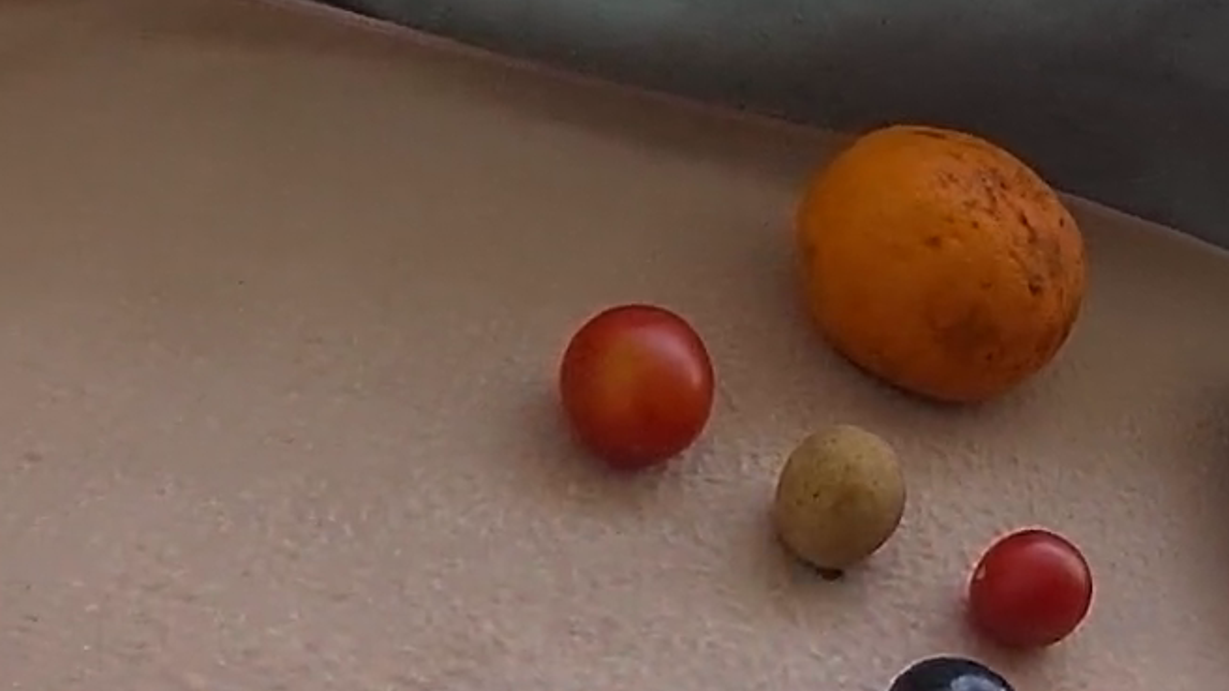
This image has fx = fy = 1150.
Operator: Check whether the width of the red tomato at (632, 381) is under 2 centimeters. Yes or no?
Robot: No.
